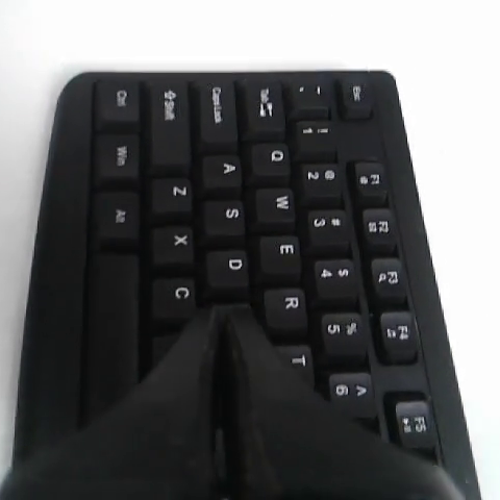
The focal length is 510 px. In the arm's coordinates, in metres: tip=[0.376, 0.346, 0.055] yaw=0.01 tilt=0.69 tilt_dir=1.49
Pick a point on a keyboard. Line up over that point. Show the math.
Keyboard: pixel (202, 190)
Spot straight below the gripper: (200, 383)
Gap right in the picture ≈ -0.002 m
Gap up in the picture ≈ 0.068 m
Picture right, in the arm's axes = (cos(yaw), sin(yaw)) = (cos(0.01), sin(0.01)) = (1.000, 0.010)
Picture up, in the arm's axes = (-sin(yaw), cos(yaw)) = (-0.010, 1.000)
Move = gap right * picture right + gap up * picture up = -0.002 * (1.000, 0.010) + 0.068 * (-0.010, 1.000) = (-0.003, 0.068) m
Target = tip + move = (0.376, 0.346) + (-0.003, 0.068) = (0.373, 0.414) m
Distance to move = sqrt((-0.003)^2 + 0.068^2) = 0.068 m
Lined up already (within 0.02 m)? 0.068 >= 0.02, so no
